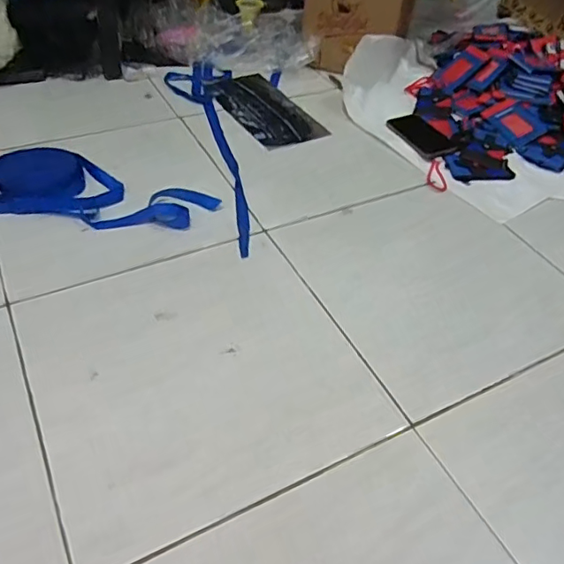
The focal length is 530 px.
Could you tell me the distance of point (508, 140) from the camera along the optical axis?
1.128 m

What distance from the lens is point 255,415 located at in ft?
2.143

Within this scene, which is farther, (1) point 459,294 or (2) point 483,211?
(2) point 483,211

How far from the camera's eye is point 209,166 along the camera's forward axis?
100.8 cm

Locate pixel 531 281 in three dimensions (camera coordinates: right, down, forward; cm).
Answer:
(40.5, -0.1, 86.1)

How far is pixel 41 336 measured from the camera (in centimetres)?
70.8

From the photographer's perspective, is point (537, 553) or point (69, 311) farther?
point (69, 311)

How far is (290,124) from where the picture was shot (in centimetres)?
112.1

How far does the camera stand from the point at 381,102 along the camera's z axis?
1186mm

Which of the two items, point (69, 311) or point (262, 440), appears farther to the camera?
point (69, 311)

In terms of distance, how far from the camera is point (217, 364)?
695 mm

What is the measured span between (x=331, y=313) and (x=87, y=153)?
1.879 feet

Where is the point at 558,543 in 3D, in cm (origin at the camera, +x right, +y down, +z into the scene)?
(29.8, 28.1, 57.2)

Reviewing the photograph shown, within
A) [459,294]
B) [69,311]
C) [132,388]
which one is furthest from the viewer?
[459,294]

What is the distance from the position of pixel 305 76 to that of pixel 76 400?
38.19 inches

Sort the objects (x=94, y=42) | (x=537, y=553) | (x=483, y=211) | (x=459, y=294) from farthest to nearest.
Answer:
(x=94, y=42), (x=483, y=211), (x=459, y=294), (x=537, y=553)

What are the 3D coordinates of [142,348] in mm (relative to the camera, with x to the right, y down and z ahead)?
(-184, 88, 702)

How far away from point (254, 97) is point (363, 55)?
0.843 feet

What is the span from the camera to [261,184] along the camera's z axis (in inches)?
38.35

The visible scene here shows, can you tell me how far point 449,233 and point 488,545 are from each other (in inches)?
20.19

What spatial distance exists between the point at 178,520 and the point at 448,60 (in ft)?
4.009

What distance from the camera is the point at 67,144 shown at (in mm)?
1024

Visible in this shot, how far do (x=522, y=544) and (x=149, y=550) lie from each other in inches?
15.41
